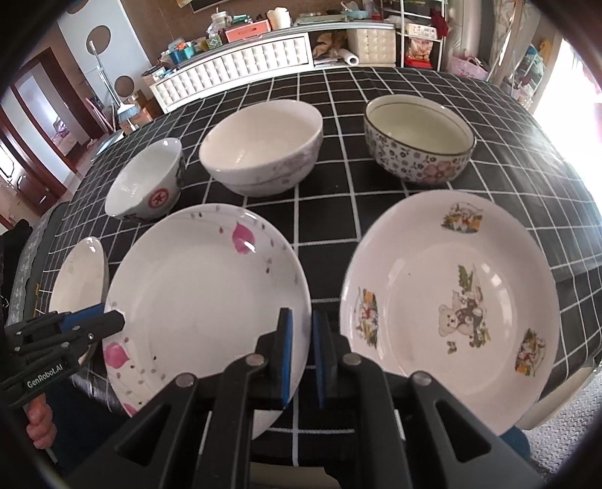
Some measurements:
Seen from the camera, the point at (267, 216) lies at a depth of 0.189 meters.
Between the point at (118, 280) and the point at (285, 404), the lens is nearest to the point at (285, 404).
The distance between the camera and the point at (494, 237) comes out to 0.127 meters.
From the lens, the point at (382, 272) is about 0.135 meters away.
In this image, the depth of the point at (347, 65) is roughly 1.086 meters.
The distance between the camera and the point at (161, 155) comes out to 0.210 meters.
